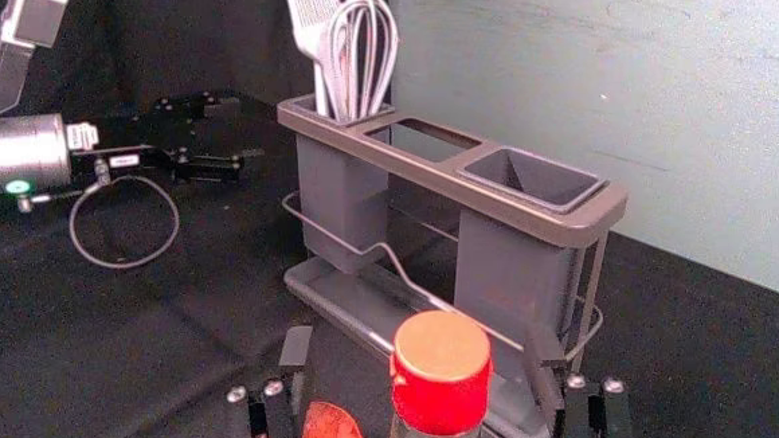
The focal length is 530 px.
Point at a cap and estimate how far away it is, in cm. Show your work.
Pixel: (441, 372)
Opposite edges: (441, 311), (441, 437)
Size in pixels = 437 - 311 = 126 px
Actual size ≈ 3.5 cm
Depth = focal length · actual size / size in pixels = 530 · 3.5 / 126 = 14.7 cm
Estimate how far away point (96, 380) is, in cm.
35.7
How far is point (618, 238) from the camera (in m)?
0.520
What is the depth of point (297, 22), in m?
0.349
